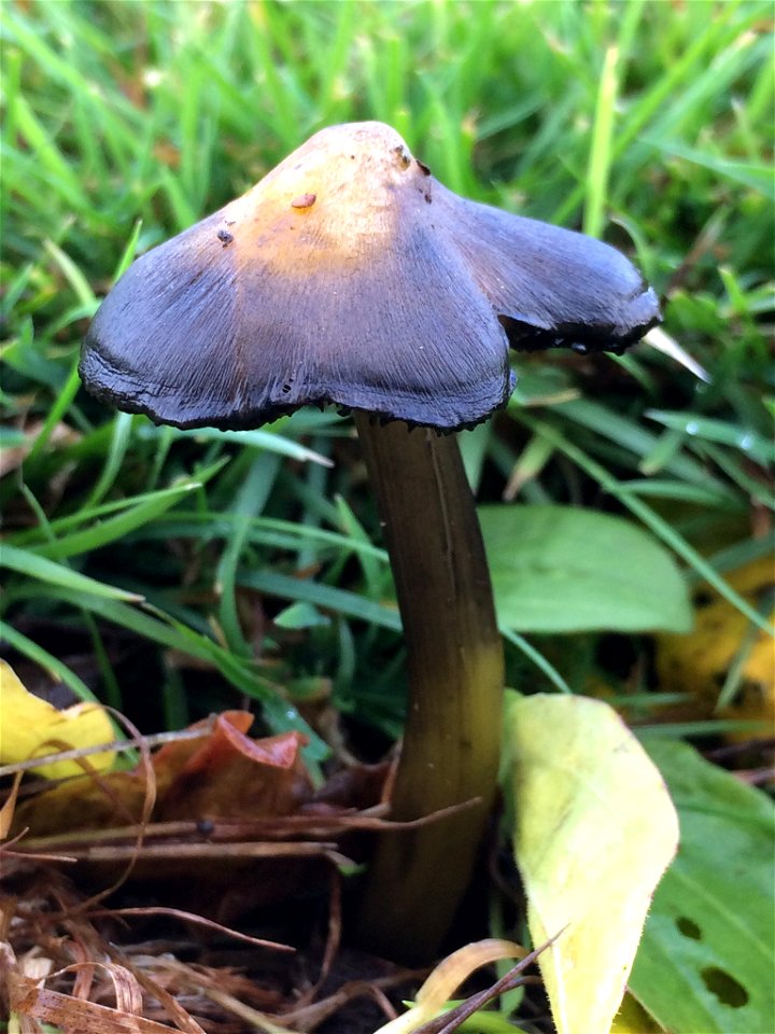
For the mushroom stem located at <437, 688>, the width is 0.8 centimeters.
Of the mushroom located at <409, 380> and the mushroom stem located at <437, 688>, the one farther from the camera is the mushroom stem.
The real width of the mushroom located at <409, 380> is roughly 4.7 centimeters.
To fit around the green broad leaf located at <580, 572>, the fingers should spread 1.4 centimeters.
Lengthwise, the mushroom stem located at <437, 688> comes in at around 4.9 centimeters.
